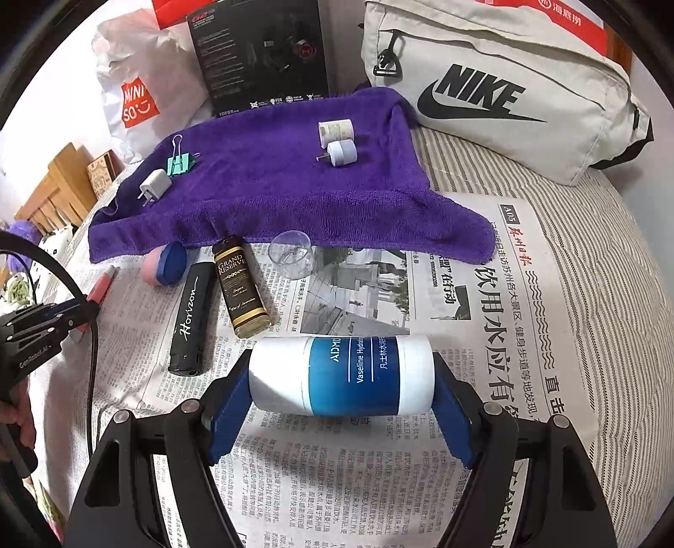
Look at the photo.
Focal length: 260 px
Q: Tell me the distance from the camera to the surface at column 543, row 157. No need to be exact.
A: 19 cm
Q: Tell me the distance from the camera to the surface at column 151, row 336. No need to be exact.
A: 15 cm
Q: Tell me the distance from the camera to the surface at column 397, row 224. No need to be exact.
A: 15 cm
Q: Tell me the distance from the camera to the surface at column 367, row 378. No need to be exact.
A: 9 cm
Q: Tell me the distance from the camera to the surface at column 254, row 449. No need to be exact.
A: 10 cm
